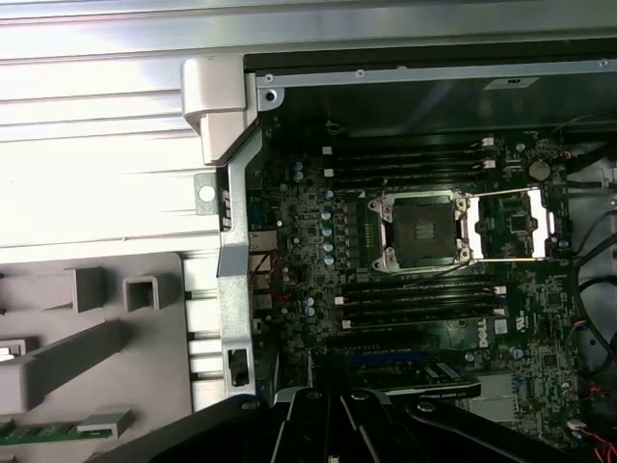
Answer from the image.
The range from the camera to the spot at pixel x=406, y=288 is 0.356 meters.
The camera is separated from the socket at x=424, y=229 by 0.356 meters.
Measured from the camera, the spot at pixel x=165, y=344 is 0.366 meters away.
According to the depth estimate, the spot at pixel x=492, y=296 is 0.352 meters from the camera.
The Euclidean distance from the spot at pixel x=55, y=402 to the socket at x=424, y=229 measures 0.387 meters.
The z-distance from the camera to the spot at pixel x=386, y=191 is 0.357 meters.
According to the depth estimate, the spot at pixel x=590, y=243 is 0.372 meters from the camera.
